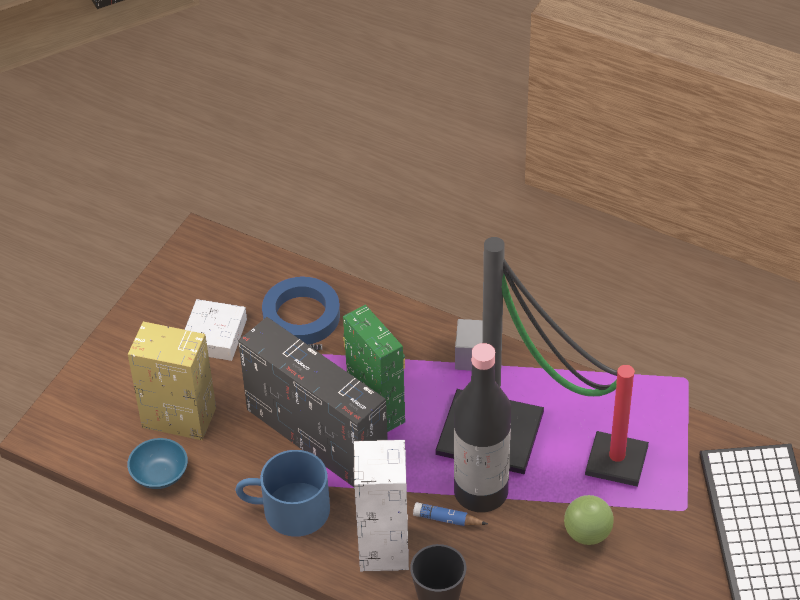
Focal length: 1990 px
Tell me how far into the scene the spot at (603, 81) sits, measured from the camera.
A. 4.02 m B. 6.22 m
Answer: A. 4.02 m
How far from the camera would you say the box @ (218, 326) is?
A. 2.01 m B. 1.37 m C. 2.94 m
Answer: C. 2.94 m
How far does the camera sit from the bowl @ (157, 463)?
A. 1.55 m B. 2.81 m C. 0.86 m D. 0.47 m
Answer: B. 2.81 m
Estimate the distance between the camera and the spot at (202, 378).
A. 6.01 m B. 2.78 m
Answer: B. 2.78 m
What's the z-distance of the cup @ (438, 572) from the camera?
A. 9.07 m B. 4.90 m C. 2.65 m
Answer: C. 2.65 m
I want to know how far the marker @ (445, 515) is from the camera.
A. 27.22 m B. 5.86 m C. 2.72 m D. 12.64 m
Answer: C. 2.72 m
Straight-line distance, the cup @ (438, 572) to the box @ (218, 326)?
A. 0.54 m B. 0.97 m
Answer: A. 0.54 m
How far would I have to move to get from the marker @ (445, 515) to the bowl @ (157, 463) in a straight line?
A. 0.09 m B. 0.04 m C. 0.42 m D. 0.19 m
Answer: C. 0.42 m
